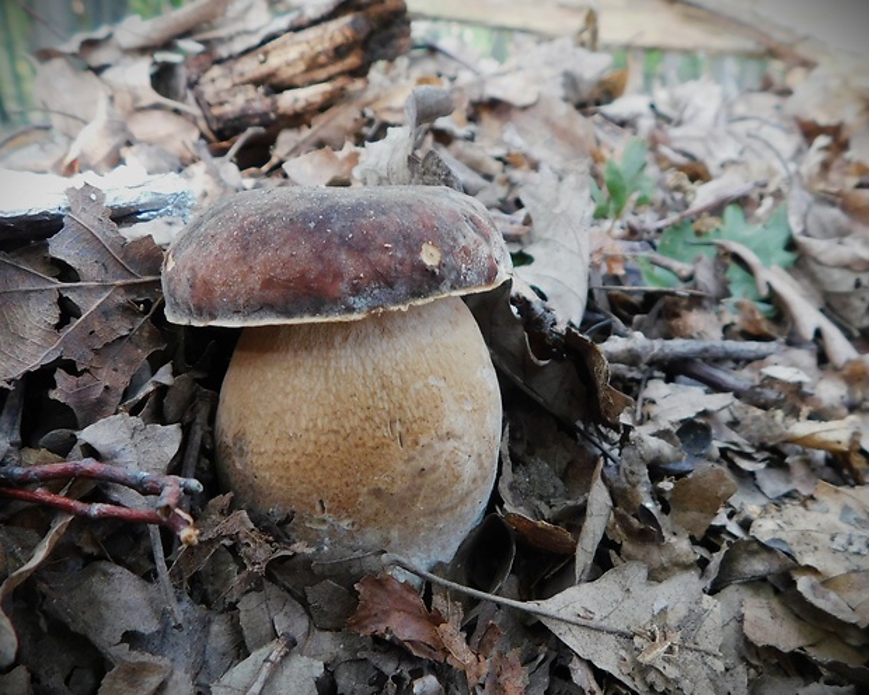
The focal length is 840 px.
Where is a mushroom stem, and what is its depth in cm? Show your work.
Position in the image: (365, 429)
Opposite edges: (219, 418), (496, 437)
Size in the image = √((496 − 219)² + (437 − 418)²) = 278 px
Actual size ≈ 7.1 cm
Depth = focal length × actual size / size in the image = 840 × 7.1 / 278 = 21.5 cm
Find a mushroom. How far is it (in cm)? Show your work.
Position in the image: (351, 360)
Opposite edges: (295, 189), (418, 565)
Size in the image = √((418 − 295)² + (565 − 189)²) = 396 px
Actual size ≈ 9.9 cm
Depth = focal length × actual size / size in the image = 840 × 9.9 / 396 = 21.0 cm
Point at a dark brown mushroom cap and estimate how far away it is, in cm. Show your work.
Position in the image: (328, 254)
Opposite edges: (163, 271), (499, 237)
Size in the image = √((499 − 163)² + (271 − 237)²) = 338 px
Actual size ≈ 7.7 cm
Depth = focal length × actual size / size in the image = 840 × 7.7 / 338 = 19.1 cm
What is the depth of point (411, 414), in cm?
21.1
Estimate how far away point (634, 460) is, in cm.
24.4
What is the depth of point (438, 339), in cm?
21.8
